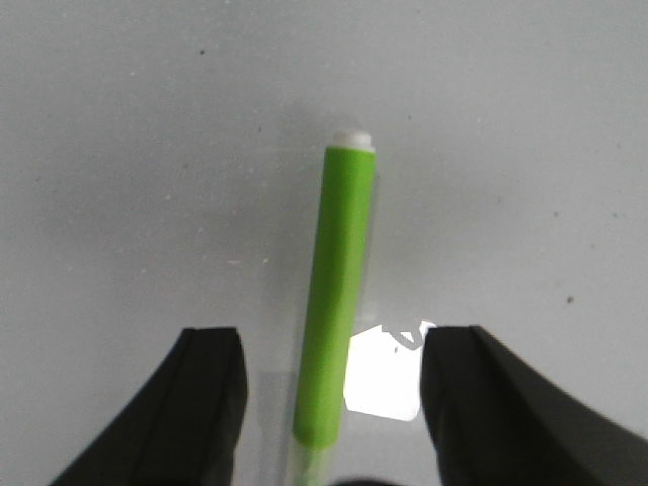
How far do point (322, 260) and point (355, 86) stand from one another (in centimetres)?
5.8

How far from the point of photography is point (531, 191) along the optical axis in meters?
0.168

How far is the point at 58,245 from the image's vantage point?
166 mm

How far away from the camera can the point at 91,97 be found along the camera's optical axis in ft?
0.530

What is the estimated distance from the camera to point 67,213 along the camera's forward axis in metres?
0.165

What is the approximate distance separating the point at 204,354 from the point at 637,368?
0.156m

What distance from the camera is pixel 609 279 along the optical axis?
0.565 feet

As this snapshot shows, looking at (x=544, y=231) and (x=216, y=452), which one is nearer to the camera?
(x=216, y=452)

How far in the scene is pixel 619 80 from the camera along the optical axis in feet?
0.544

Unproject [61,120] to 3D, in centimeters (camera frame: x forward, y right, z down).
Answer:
(16.2, -8.4, -3.5)

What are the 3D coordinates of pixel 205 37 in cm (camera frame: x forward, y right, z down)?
(16.1, -3.7, -6.2)

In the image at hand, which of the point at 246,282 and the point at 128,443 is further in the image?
the point at 246,282

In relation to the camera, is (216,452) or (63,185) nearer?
(216,452)

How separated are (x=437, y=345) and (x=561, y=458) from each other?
36 mm

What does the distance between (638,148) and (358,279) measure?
103mm

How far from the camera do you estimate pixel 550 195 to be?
0.169m

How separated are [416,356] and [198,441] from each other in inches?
4.28

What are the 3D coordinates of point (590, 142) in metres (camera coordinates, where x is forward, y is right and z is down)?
(0.167, 0.090, -0.030)

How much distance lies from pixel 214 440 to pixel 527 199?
131 millimetres

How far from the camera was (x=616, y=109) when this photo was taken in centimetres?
16.7

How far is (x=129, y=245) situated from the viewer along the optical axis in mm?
166
